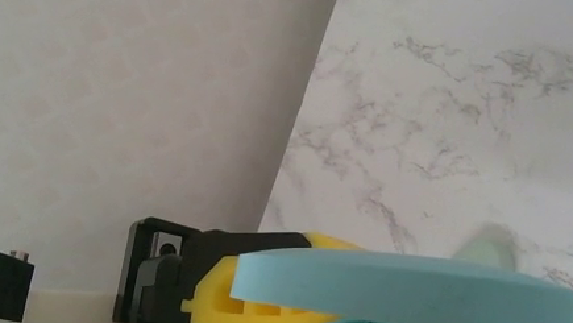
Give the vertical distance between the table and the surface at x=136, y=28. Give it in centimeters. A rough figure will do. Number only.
22

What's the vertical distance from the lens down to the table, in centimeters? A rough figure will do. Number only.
37

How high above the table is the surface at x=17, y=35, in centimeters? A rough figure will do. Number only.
34

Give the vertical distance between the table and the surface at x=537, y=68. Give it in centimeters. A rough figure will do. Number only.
0

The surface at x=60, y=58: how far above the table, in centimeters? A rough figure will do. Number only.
29

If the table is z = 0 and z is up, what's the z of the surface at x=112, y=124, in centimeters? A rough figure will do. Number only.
21

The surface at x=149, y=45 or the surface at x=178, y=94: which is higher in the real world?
surface at x=149, y=45

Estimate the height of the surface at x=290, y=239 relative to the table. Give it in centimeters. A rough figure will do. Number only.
30

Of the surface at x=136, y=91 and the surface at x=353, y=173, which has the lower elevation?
surface at x=353, y=173

